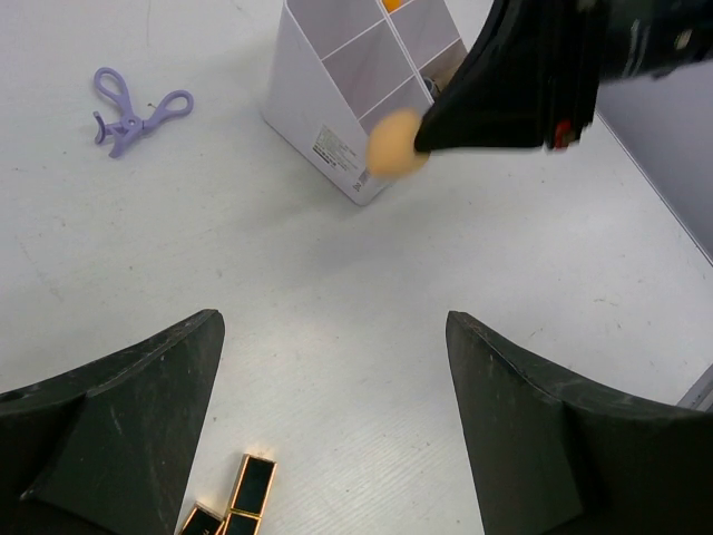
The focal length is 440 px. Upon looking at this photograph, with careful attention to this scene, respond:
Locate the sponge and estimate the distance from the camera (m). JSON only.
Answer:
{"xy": [396, 144], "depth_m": 0.285}

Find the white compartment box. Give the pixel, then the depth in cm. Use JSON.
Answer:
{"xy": [330, 103], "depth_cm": 37.0}

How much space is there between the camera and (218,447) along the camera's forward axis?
12.86 inches

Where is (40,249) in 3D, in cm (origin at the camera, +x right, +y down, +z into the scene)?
(-23.8, -1.8, 33.5)

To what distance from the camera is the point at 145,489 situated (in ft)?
0.316

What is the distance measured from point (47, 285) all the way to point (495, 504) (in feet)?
1.146

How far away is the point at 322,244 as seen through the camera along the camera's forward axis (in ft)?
1.373

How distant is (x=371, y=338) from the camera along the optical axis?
1.311 feet

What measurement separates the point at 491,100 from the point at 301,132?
0.690 feet

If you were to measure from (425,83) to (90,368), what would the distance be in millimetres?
424

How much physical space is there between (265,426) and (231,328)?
0.274ft

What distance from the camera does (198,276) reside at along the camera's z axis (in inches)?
14.51

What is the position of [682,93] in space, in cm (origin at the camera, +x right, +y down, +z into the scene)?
(47.4, -25.4, 61.5)

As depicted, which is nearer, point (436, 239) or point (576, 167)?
point (436, 239)

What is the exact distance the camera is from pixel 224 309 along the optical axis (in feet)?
1.200

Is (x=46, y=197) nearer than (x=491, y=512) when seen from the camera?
No

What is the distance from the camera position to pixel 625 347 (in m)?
0.499

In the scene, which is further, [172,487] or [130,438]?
[172,487]

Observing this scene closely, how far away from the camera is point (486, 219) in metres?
0.500
